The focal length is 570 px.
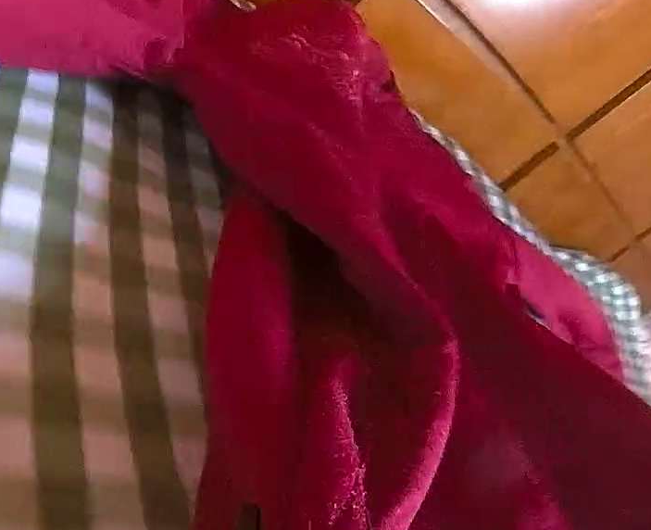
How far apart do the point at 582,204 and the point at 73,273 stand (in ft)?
2.928

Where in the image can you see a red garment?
(354, 284)

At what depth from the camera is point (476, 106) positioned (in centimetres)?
69.8

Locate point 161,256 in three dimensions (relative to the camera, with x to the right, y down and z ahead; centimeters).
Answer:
(-6.1, -0.5, 20.8)

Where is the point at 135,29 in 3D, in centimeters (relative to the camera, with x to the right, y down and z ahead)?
(-9.4, -12.5, 26.6)

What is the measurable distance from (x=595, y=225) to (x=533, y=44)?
43.6 centimetres

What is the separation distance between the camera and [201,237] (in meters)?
0.231

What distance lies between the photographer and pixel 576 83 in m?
0.692

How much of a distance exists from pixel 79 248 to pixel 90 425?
0.218 ft

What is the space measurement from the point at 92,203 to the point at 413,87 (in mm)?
527

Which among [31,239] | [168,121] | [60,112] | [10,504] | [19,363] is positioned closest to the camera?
[10,504]

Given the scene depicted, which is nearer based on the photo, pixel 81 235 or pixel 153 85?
pixel 81 235

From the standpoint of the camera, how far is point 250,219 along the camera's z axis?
21.2 cm

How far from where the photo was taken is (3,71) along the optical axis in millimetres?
213

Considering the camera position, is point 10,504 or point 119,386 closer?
point 10,504

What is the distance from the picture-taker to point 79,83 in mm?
247

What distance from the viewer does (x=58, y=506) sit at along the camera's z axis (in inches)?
4.70

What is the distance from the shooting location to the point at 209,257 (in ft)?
0.741
